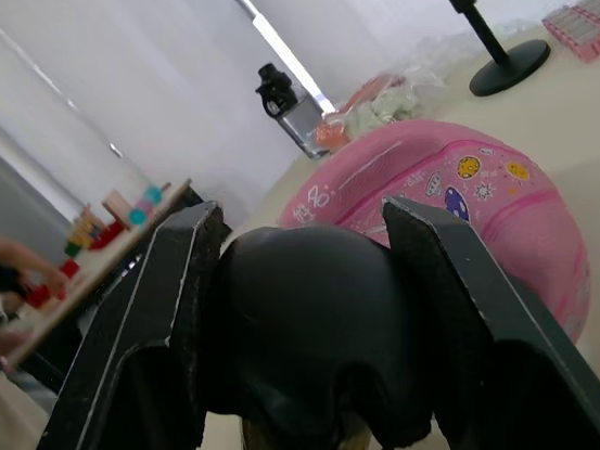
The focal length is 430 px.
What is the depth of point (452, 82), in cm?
61.1
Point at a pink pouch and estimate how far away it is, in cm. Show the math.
Pixel: (445, 165)
Edges: (330, 159), (587, 259)
Size in pixels = √((587 − 330)² + (259 − 159)²) = 276 px
True size ≈ 13.6 cm
Distance = focal length × true size / size in pixels = 430 × 13.6 / 276 = 21.2 cm
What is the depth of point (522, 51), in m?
0.521
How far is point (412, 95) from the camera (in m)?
0.587
